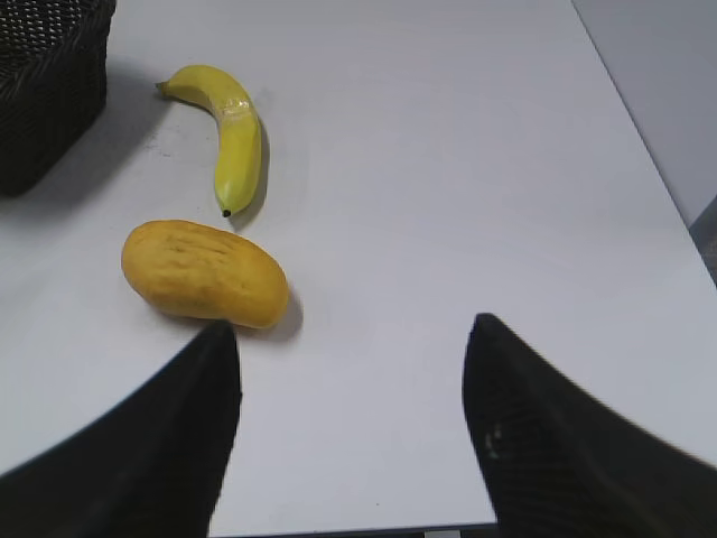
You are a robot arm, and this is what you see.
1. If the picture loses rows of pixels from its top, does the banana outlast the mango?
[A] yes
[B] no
[B]
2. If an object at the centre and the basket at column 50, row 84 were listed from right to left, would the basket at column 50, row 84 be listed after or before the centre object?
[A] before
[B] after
[B]
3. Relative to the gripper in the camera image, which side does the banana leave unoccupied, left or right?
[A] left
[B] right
[B]
